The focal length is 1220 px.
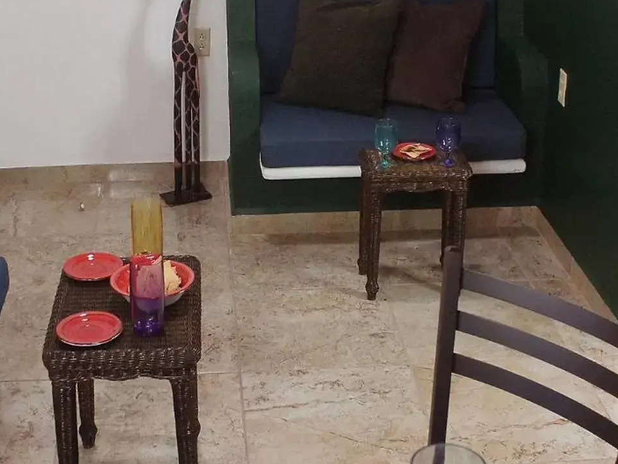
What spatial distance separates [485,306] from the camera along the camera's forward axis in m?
4.04

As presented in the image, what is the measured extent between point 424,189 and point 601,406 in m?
0.95

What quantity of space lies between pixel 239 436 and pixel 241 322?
693mm

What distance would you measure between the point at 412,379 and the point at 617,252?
0.77 meters

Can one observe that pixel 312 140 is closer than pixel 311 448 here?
No

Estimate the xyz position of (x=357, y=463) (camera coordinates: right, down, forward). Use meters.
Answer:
(0.12, 0.59, 3.13)

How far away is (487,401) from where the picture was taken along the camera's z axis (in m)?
3.41

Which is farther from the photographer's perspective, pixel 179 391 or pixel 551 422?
pixel 551 422

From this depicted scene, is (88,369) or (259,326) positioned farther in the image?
(259,326)

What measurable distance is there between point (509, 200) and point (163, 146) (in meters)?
1.44

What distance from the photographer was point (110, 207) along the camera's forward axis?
4790 mm

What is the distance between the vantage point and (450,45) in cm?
450

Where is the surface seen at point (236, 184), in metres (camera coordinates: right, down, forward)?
(-0.27, -0.17, 4.46)

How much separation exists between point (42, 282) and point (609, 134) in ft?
6.31

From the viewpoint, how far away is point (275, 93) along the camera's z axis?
469cm

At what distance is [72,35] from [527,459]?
2.65 meters

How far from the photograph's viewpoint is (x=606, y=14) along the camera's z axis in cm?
381

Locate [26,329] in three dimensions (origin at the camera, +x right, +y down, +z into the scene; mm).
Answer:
(-886, 304, 3783)

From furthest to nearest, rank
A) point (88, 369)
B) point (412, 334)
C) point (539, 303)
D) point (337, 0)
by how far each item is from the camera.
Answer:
point (337, 0), point (412, 334), point (88, 369), point (539, 303)

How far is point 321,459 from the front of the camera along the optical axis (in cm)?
314

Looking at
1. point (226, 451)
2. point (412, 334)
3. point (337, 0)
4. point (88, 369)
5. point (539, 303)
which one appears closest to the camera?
point (539, 303)

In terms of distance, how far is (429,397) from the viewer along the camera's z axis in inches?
136

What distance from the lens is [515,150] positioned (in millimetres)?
4314
